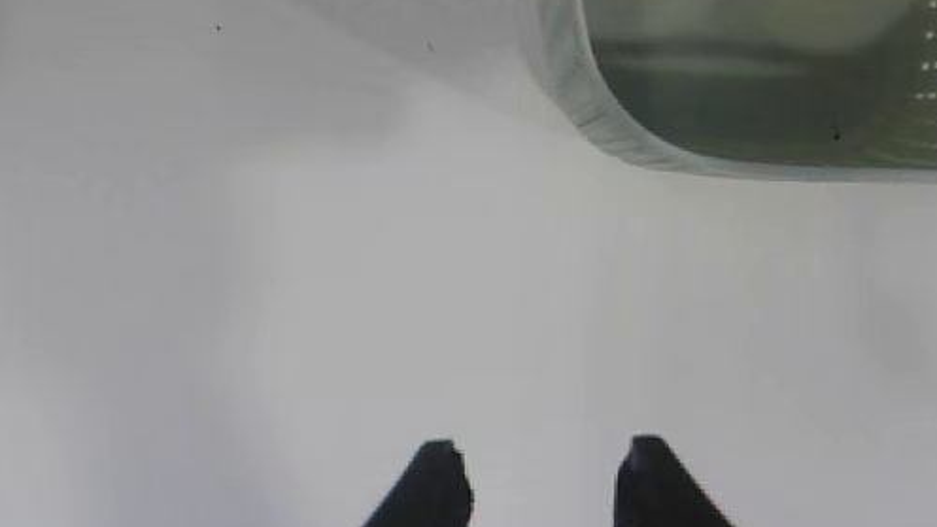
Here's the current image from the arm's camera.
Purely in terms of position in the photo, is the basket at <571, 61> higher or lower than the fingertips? higher
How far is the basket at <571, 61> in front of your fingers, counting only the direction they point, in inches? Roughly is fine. 5 in
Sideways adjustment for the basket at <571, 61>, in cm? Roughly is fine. right 1 cm
